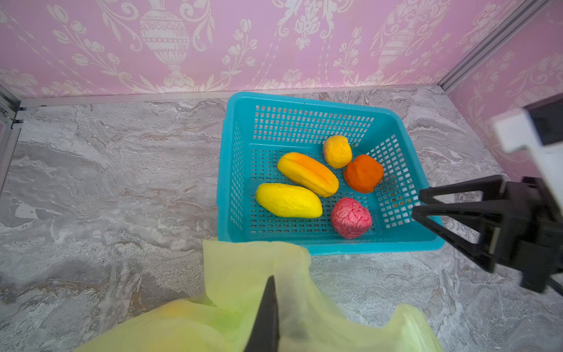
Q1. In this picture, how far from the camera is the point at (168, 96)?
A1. 452 millimeters.

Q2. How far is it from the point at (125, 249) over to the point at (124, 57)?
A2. 339 millimeters.

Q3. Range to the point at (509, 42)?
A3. 565 millimeters.

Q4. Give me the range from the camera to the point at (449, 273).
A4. 401 millimeters.

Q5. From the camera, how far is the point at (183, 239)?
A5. 333 millimeters.

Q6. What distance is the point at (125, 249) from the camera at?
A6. 311 millimeters.

